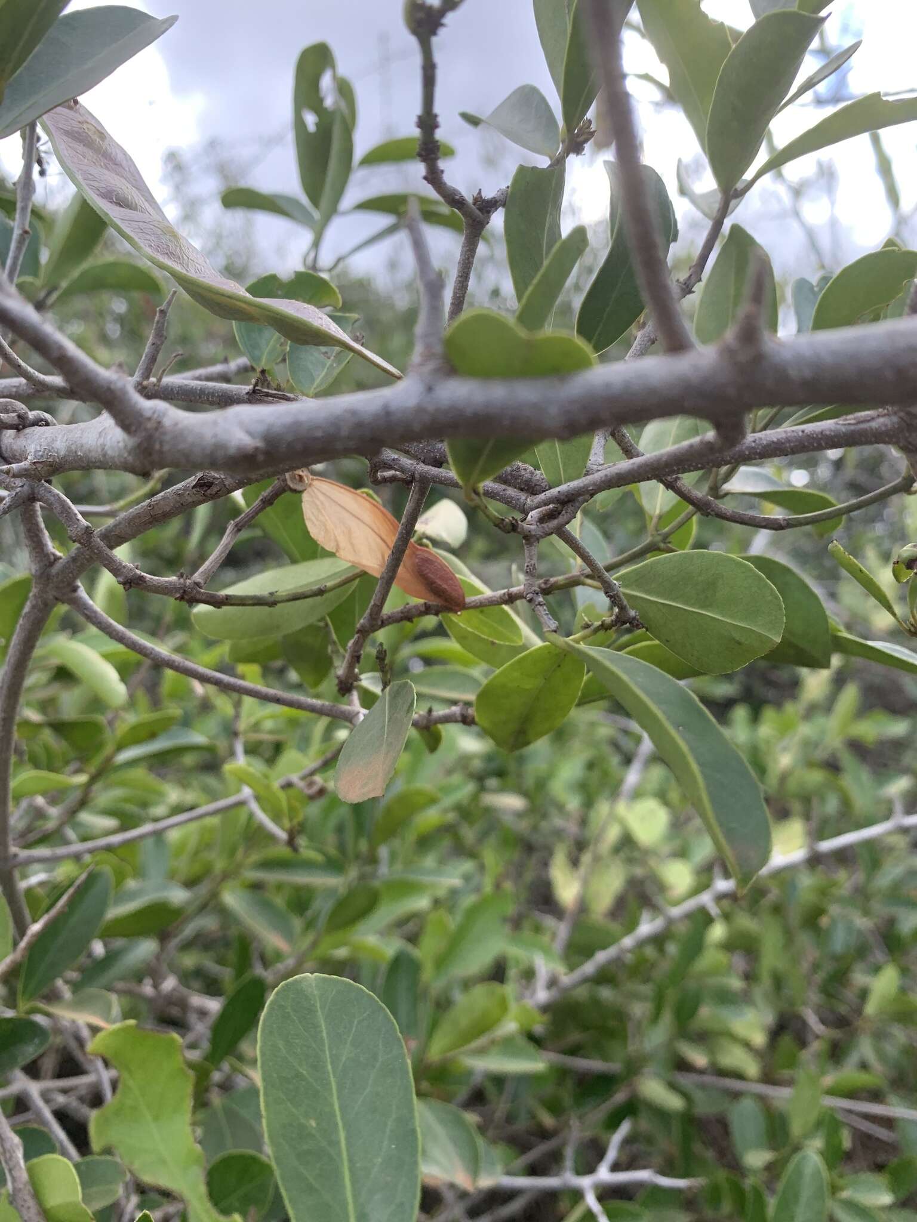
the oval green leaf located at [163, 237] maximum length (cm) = 7.0
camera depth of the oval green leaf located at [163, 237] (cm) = 15.6
